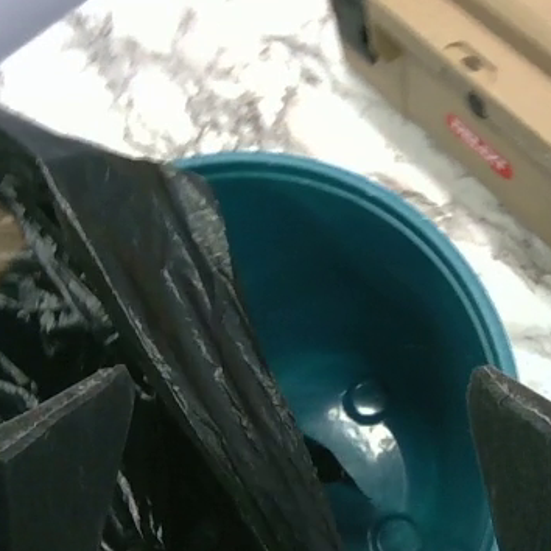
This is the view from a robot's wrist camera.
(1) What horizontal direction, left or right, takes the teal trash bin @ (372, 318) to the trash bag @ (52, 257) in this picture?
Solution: left
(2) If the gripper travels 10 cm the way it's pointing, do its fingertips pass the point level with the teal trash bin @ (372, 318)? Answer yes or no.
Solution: no
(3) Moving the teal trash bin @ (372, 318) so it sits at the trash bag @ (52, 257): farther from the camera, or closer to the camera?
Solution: closer
